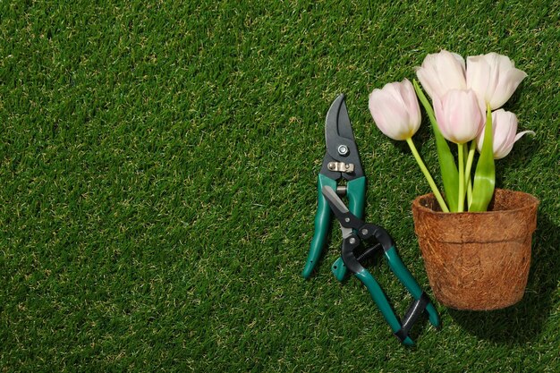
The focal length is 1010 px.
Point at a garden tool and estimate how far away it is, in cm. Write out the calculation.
Pixel: (331, 175)
Edge pixels: (308, 277), (343, 95)
Span in pixels = √((343 − 308)² + (277 − 95)²) = 185 px
Real span ≈ 21.3 cm
Depth = focal length × real span ÷ span in pixels = 1010 × 21.3 ÷ 185 = 116.3 cm
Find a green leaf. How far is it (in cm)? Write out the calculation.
Pixel: (442, 155)
Edge pixels: (415, 80), (456, 210)
Span in pixels = √((456 − 415)² + (210 − 80)²) = 136 px
Real span ≈ 14.8 cm
Depth = focal length × real span ÷ span in pixels = 1010 × 14.8 ÷ 136 = 109.9 cm
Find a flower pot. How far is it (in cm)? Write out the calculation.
Pixel: (477, 250)
Edge pixels: (424, 263), (531, 236)
Span in pixels = √((531 − 424)² + (263 − 236)²) = 110 px
Real span ≈ 11.6 cm
Depth = focal length × real span ÷ span in pixels = 1010 × 11.6 ÷ 110 = 106.5 cm
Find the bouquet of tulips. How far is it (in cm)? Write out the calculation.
Pixel: (456, 120)
Edge pixels: (438, 54), (479, 209)
Span in pixels = √((479 − 438)² + (209 − 54)²) = 160 px
Real span ≈ 17.2 cm
Depth = focal length × real span ÷ span in pixels = 1010 × 17.2 ÷ 160 = 108.6 cm
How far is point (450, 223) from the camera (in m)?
1.047
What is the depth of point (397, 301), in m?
1.183
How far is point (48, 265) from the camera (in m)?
1.209
